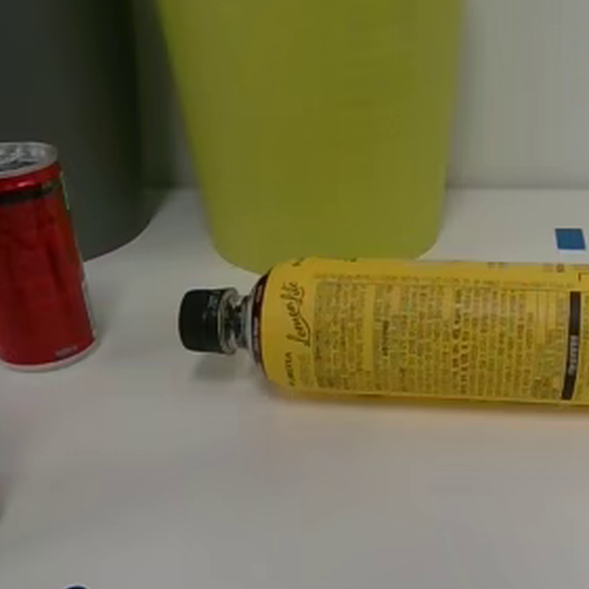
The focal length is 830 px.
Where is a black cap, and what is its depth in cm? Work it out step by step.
Location: (206, 321)
Edge pixels: (202, 290), (202, 351)
Span in the image = 351 - 290 = 61 px
Real span ~ 2.9 cm
Distance = focal length * real span / span in the image = 830 * 2.9 / 61 = 39.5 cm
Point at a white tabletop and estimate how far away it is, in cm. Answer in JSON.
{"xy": [405, 571], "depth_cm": 29.9}
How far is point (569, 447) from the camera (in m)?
0.362
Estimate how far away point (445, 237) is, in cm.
57.1
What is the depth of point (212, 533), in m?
0.317
